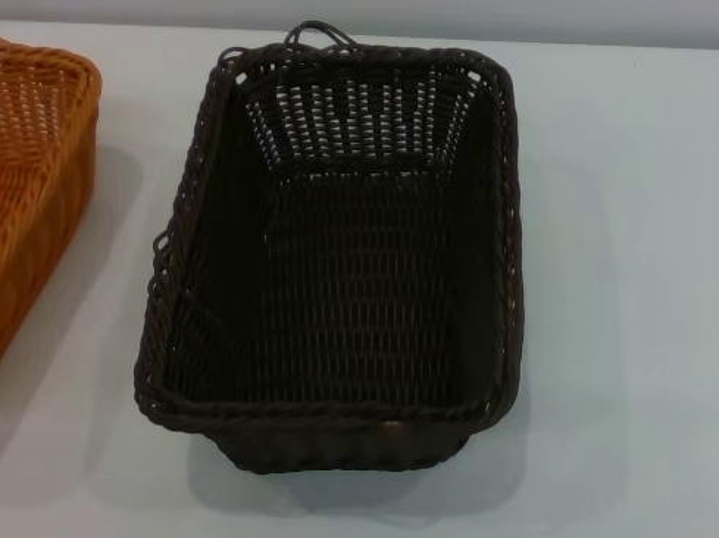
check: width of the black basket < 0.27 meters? yes
